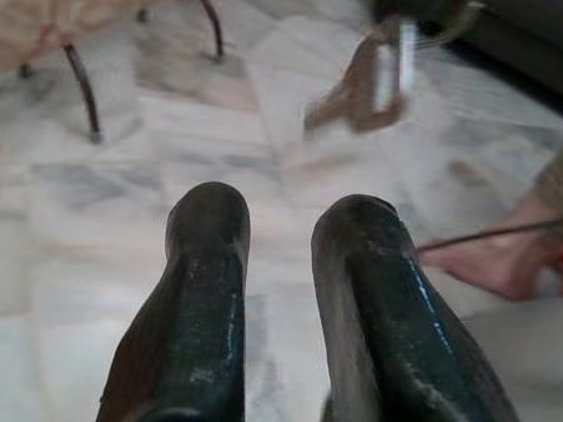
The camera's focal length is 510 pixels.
which one closer to camera, the spot at x=35, y=274 or the spot at x=541, y=259? Tell me briefly.

It looks like the spot at x=35, y=274 is nearer.

Looking at this photo, what's the depth of the spot at x=517, y=260? Give it in mm. Tell me briefly.

Somewhere near 1060mm.

In the actual world, the spot at x=541, y=259 is how far from the spot at x=517, y=260? Give it in mm. Tell me briefly.

Best guess: 57mm.

i need the depth for the spot at x=271, y=336
Give it in mm. Tell me briefly.

The depth is 898mm.

I want to know how far the spot at x=81, y=341 is from the spot at x=271, y=336. Give it in mm. Tell me briefly.

Somewhere around 321mm.

How far would I have to move to get from the spot at x=35, y=274 to the spot at x=290, y=402 in a straight line? Give it in mm. Tell me briefly.

I'd say 482mm.

how far away is the spot at x=33, y=244 from the camera in this shot
Give it in mm. Tell me briefly.

Close to 860mm.

